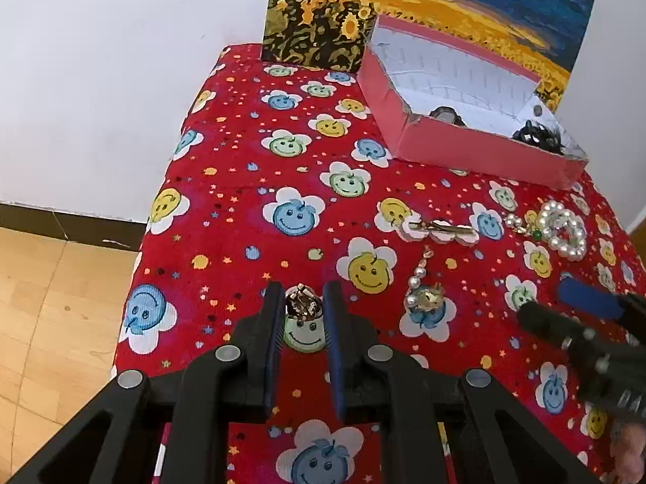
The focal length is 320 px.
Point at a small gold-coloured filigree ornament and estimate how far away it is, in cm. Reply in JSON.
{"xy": [304, 301], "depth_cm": 17.1}
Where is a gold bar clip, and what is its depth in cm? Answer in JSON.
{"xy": [443, 228], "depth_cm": 21.4}
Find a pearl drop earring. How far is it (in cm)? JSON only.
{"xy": [425, 293], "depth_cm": 18.4}
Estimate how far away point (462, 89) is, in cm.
39.0
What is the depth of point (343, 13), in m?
0.34
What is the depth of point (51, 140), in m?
0.50
